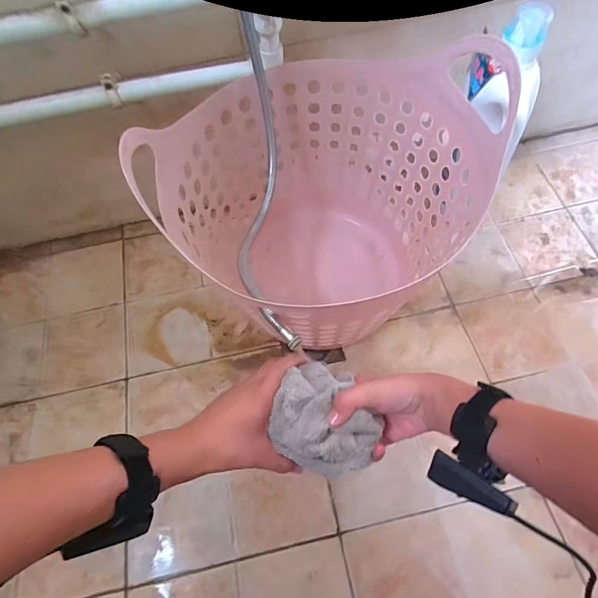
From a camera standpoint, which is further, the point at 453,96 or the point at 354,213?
the point at 354,213

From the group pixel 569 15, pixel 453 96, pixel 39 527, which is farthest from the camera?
pixel 569 15

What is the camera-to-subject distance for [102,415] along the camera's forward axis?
2.049 ft

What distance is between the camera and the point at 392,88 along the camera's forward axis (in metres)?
0.534

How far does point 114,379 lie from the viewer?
656mm

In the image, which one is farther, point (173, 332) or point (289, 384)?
point (173, 332)

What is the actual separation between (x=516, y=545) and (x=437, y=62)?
641mm

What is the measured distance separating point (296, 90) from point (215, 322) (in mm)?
413

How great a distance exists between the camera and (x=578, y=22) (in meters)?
0.630

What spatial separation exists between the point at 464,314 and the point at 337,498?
382 mm

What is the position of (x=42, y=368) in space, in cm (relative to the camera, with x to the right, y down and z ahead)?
(-45.5, 12.4, 66.6)

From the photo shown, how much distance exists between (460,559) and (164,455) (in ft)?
1.473

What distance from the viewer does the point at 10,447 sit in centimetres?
60.4

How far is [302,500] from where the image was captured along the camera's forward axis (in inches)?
21.71

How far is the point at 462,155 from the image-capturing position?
48.6cm

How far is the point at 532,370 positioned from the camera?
2.051 feet

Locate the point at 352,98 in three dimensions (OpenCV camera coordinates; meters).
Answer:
(0.082, -0.306, 0.574)

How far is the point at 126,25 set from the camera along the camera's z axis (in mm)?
508

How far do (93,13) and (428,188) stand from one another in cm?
48.8

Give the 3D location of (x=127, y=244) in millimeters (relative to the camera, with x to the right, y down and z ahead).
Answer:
(-351, -111, 767)

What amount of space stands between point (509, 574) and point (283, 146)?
2.335ft

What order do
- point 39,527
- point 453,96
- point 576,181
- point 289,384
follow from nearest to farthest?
point 39,527
point 289,384
point 453,96
point 576,181

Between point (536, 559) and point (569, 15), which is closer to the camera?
point (536, 559)
